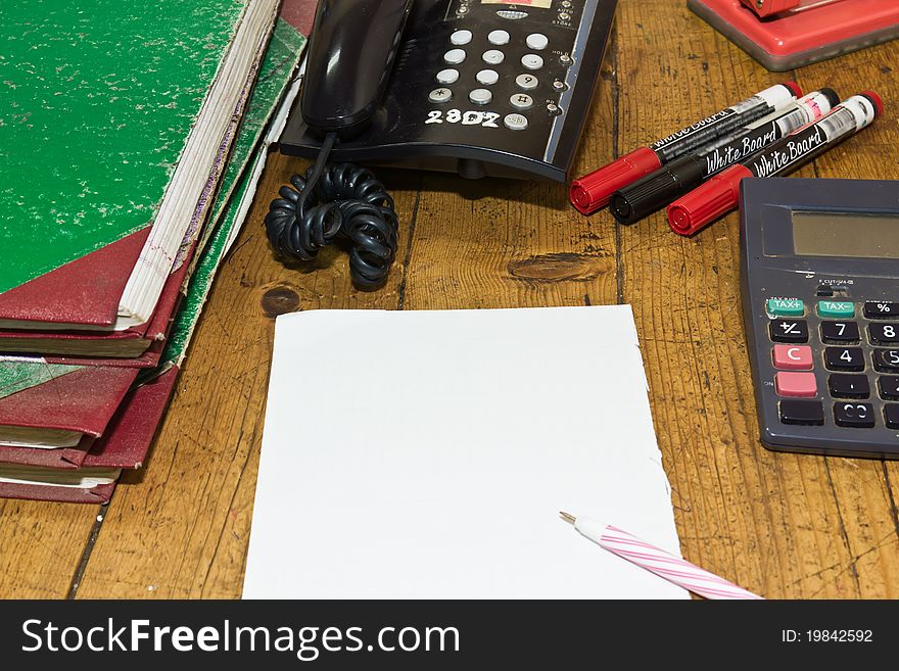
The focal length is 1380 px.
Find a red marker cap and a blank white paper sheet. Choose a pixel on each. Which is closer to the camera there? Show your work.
Red marker cap: at (611, 180), depth ≈ 64.5 cm
Blank white paper sheet: at (455, 456), depth ≈ 55.3 cm
Compare the depths: 55.3 < 64.5
Answer: blank white paper sheet
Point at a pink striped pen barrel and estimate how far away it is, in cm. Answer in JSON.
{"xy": [656, 560], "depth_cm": 51.4}
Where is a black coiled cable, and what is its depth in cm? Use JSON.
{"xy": [337, 217], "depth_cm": 61.1}
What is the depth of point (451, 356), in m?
0.59
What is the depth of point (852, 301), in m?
0.57
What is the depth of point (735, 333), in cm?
59.4
